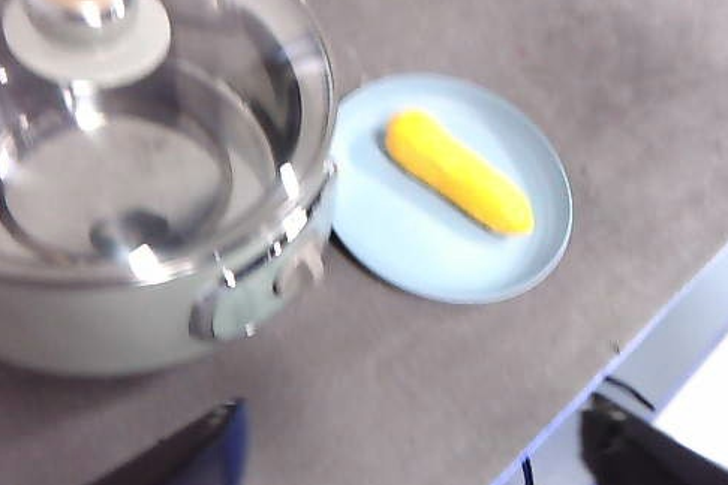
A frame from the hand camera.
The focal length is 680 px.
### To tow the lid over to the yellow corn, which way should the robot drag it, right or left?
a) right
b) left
a) right

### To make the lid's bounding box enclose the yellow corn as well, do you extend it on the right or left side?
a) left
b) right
b) right

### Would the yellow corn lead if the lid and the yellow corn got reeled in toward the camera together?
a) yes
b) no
b) no

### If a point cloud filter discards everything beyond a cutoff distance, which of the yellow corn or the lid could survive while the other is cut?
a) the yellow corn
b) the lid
b) the lid

